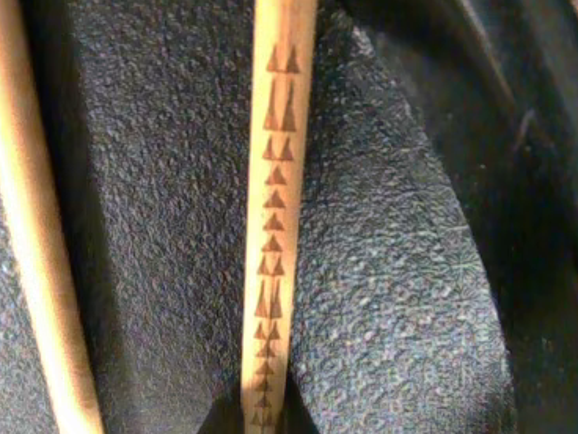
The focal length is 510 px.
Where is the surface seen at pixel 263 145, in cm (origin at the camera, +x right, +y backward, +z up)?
(-0.4, -7.3, 1.0)

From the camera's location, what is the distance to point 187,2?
69 millimetres

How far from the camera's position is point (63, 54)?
0.235ft

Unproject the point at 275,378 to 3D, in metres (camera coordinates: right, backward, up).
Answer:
(-0.002, -0.087, -0.028)

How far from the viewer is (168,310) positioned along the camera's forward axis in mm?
87

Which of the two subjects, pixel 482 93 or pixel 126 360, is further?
pixel 126 360

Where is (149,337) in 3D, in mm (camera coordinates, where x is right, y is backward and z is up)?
(-25, -89, -22)

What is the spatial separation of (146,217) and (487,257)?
0.054 m

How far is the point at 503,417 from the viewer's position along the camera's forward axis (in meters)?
0.092

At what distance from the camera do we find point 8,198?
0.253 feet

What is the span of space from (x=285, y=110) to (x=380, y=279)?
3.2 centimetres

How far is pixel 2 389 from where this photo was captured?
0.095 meters

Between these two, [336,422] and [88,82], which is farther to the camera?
[336,422]

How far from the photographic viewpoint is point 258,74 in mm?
70

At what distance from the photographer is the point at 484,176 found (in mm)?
72

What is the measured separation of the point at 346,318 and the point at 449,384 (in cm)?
2.3

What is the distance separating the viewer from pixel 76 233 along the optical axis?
82 millimetres

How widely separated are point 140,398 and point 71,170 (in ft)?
0.149

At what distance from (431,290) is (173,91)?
0.051 metres

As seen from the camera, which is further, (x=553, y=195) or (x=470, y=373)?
(x=470, y=373)

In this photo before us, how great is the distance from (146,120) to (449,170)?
45 mm
